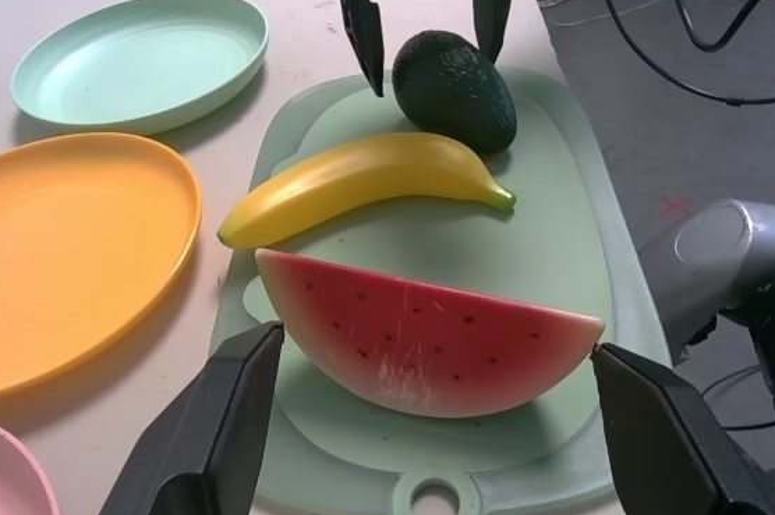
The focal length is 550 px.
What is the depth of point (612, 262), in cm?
25.7
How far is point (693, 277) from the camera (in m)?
0.467
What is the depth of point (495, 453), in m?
0.210
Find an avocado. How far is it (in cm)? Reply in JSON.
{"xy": [452, 91], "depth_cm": 29.7}
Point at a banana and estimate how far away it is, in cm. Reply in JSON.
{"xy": [378, 167], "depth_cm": 27.9}
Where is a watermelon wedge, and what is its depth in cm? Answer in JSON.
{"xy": [424, 348], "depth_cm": 19.8}
